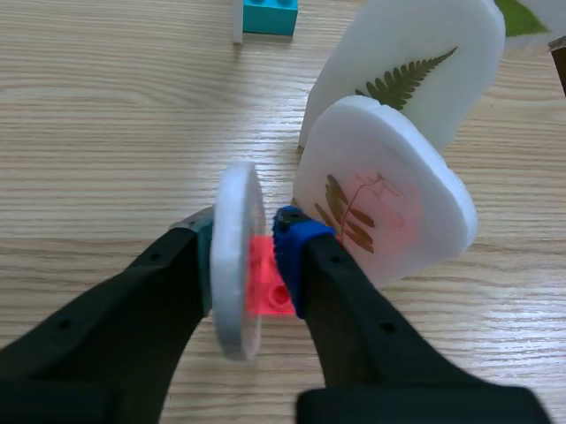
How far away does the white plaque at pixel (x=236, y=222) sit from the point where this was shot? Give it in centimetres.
8.8 cm

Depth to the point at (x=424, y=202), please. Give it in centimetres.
10.1 cm

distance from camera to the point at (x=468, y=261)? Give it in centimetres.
18.6 cm

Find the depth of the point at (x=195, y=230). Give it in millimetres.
101 mm

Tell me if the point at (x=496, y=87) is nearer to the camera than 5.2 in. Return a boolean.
false

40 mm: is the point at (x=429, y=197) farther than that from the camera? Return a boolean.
true

